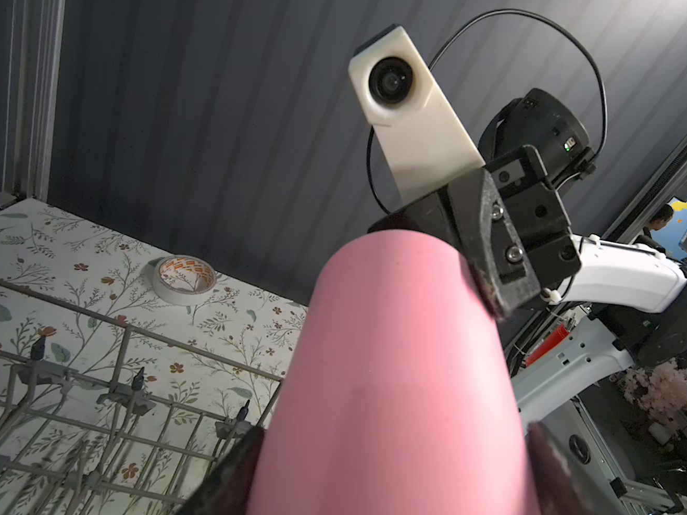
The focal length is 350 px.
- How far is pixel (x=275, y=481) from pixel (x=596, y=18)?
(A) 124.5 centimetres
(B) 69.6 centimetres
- (B)
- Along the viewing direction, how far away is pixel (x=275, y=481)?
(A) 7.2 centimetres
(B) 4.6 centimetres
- (A)
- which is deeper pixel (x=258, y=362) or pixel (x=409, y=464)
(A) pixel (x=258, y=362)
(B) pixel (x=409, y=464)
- (A)
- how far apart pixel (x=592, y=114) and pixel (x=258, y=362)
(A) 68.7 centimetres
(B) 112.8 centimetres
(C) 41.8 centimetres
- (A)
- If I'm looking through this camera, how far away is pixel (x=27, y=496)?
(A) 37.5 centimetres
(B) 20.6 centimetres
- (A)
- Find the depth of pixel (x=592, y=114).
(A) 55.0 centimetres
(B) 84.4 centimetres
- (A)
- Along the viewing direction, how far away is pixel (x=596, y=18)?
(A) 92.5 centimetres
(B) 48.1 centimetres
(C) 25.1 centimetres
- (B)
